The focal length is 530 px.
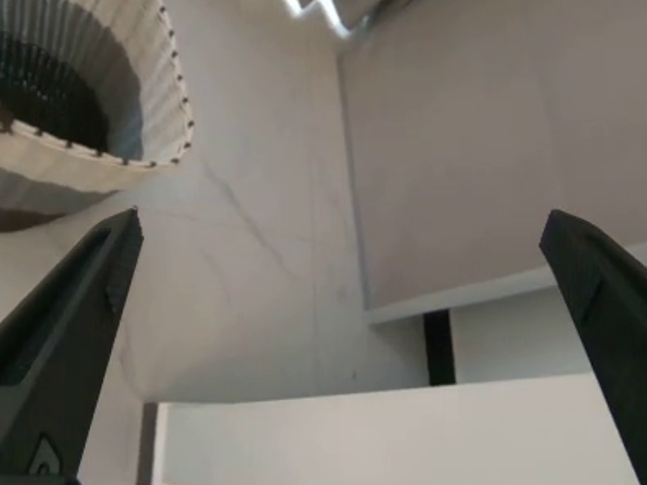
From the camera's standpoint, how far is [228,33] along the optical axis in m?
1.350

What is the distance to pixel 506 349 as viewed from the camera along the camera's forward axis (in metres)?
1.317

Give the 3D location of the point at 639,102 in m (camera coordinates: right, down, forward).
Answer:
(0.574, -0.255, 0.976)

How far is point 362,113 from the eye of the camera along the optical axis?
4.921 ft

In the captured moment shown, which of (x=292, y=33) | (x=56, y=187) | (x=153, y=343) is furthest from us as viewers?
(x=292, y=33)

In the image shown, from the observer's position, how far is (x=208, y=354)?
112.4 centimetres

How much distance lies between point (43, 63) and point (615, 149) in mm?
1050

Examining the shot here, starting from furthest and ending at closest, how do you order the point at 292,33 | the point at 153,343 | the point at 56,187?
1. the point at 292,33
2. the point at 153,343
3. the point at 56,187

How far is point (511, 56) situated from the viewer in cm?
117.8

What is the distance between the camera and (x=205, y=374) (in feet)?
3.635

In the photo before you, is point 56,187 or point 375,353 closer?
point 56,187

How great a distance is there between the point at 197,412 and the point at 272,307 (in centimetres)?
38.4

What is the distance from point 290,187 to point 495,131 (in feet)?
1.665

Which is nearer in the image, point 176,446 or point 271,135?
point 176,446

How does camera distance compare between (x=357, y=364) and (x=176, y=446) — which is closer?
(x=176, y=446)

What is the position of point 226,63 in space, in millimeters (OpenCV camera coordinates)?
(-245, -457, 1326)

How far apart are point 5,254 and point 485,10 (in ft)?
3.786

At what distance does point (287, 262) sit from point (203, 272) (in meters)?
0.223

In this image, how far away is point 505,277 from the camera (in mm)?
1107

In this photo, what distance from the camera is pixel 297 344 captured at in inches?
49.42

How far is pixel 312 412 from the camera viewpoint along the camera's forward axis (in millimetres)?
705

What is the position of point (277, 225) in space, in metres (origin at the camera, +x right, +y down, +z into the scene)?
(-0.114, -0.044, 1.309)

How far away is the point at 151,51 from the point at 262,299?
622mm
